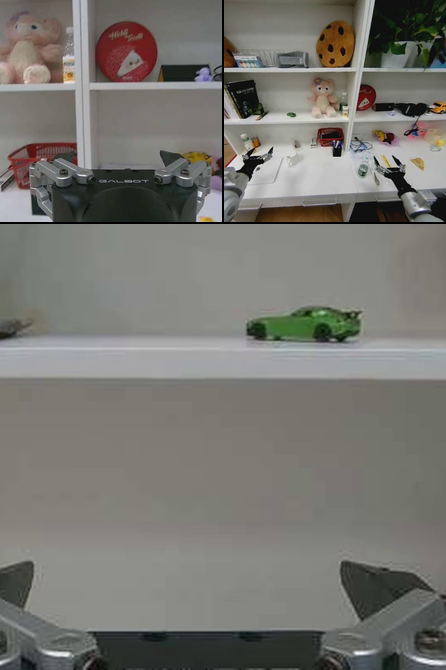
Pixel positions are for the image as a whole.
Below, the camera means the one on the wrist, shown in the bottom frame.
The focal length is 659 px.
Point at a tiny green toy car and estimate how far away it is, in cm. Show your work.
Pixel: (304, 324)
Edges: (246, 324), (361, 324)
Size in pixels = 361 − 246 = 115 px
Physical size ≈ 8.1 cm
Depth = focal length × physical size ÷ size in pixels = 659 × 8.1 ÷ 115 = 46.4 cm
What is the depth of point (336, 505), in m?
0.657
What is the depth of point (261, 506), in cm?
65.9
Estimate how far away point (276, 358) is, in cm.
39.1
